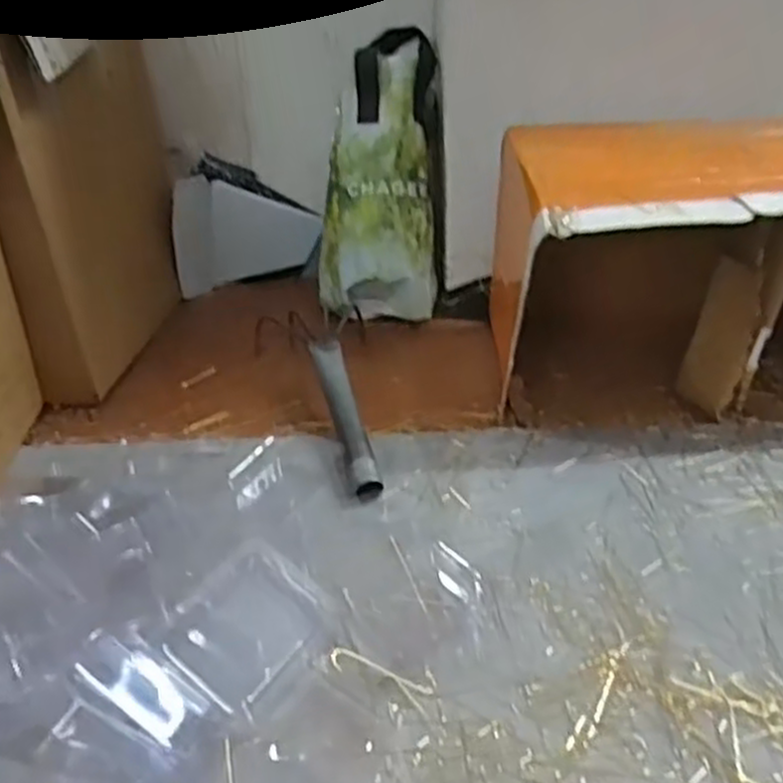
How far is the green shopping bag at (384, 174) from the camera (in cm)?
87.5
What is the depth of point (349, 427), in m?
0.677
